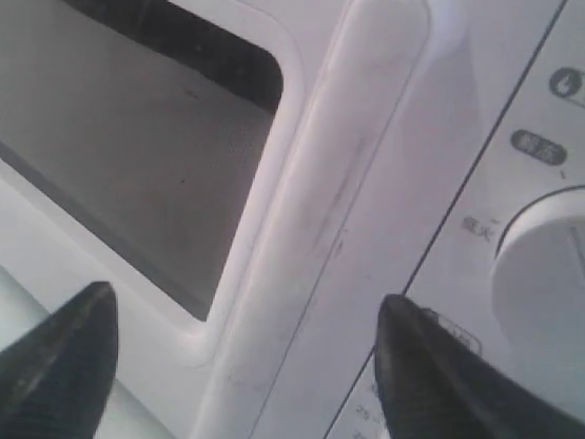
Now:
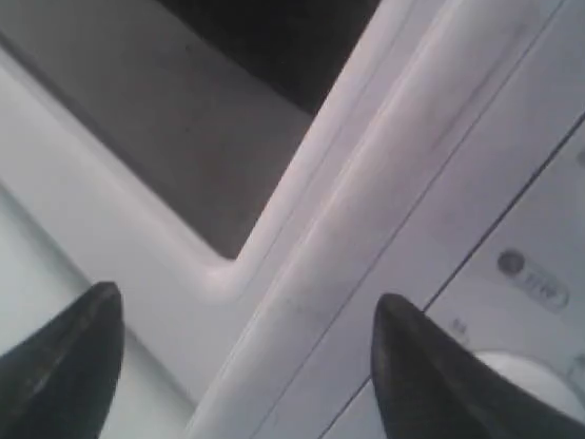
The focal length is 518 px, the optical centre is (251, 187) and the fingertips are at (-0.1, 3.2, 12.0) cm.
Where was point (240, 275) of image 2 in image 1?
[209, 340]
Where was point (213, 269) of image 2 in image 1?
[186, 332]
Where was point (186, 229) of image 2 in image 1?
[161, 292]
